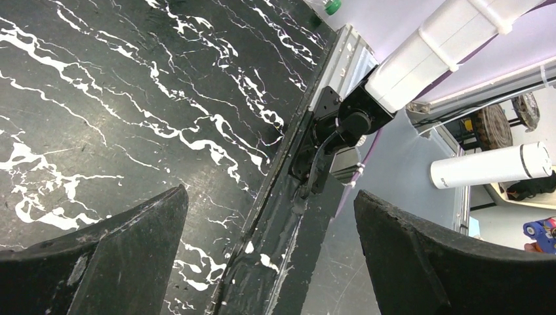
* **distance from camera to the surface at (168, 233) (millimeters):** 125
* **excess range of the surface at (541, 21) relative to the surface at (358, 220) (millimeters):** 345
* **the surface at (478, 115) depth estimate (millimeters):** 1289
* **more distant of the surface at (158, 101) / the surface at (435, 101):** surface at (435, 101)
